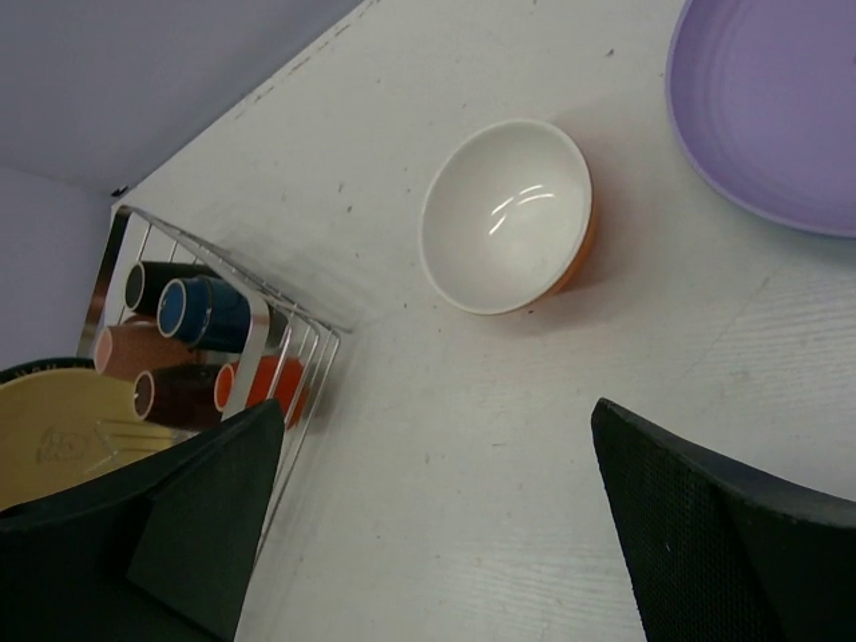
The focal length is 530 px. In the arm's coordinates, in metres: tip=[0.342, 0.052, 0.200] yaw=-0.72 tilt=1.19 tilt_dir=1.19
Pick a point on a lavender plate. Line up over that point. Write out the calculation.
Lavender plate: at (763, 70)
Where the gripper would land: (650, 411)
Error right in the picture ≈ 0.073 m
Error up in the picture ≈ 0.170 m
Picture right, in the arm's axes = (cos(yaw), sin(yaw)) = (cos(-0.72), sin(-0.72)) = (0.752, -0.659)
Picture up, in the arm's axes = (-sin(yaw), cos(yaw)) = (0.659, 0.752)
Move = error right × picture right + error up × picture up = 0.073 × (0.752, -0.659) + 0.170 × (0.659, 0.752) = (0.167, 0.080) m
Goal = tip + move = (0.342, 0.052) + (0.167, 0.080) = (0.509, 0.132) m
Length of the move = √(0.167² + 0.080²) = 0.185 m
Lined up already (within 0.02 m)? 0.185 ≥ 0.02, so no
